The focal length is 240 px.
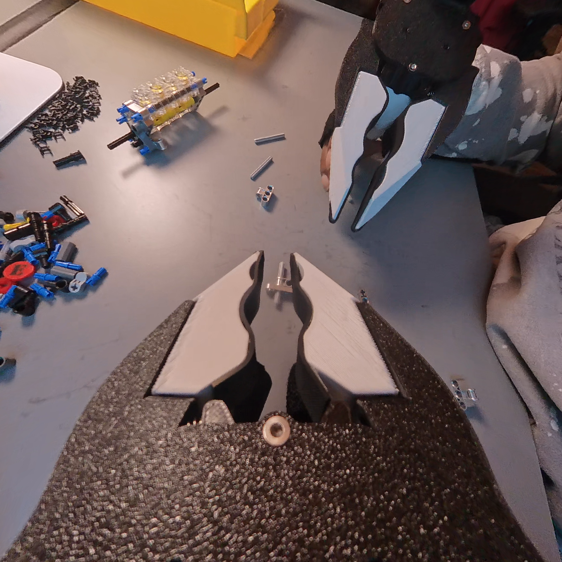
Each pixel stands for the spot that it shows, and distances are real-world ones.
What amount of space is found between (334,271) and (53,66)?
0.384 m

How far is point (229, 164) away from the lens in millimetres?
254

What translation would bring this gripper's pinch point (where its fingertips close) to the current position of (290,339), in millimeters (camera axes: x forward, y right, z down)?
(38, 8, 62)

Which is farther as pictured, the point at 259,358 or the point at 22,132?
the point at 22,132

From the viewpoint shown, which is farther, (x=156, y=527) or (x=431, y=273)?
(x=431, y=273)

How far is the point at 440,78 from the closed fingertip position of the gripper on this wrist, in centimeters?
16.8

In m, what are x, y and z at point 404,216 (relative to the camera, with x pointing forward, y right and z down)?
(0.270, 0.142, -0.074)

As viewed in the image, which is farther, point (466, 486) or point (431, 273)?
point (431, 273)

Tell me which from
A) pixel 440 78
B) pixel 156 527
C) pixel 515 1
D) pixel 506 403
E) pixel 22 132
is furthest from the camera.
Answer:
pixel 515 1

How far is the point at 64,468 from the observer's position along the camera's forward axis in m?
0.049

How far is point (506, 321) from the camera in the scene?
0.663 ft

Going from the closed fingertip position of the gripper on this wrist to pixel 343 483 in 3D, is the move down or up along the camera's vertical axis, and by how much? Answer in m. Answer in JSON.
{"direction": "down", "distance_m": 0.053}

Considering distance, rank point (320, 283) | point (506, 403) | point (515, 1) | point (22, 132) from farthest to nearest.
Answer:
point (515, 1)
point (22, 132)
point (506, 403)
point (320, 283)

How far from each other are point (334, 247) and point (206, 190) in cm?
13.9

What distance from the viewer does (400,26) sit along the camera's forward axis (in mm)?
160

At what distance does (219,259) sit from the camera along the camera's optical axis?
8.17 inches

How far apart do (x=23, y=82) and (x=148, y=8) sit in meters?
0.189

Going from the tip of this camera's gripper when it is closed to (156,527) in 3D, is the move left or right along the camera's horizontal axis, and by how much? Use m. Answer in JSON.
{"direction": "left", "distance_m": 0.021}

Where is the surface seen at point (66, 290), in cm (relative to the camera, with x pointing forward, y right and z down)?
(17.1, -15.6, 0.7)

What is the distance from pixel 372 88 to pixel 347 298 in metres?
0.164

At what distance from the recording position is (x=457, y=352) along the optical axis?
0.212m

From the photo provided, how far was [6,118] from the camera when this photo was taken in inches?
8.61

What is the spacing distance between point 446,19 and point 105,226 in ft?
0.966

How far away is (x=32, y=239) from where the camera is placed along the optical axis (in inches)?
6.98

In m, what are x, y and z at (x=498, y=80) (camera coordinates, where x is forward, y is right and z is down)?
(0.250, 0.231, -0.212)

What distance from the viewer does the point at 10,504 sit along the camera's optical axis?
0.126 metres

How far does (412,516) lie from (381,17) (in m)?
0.253
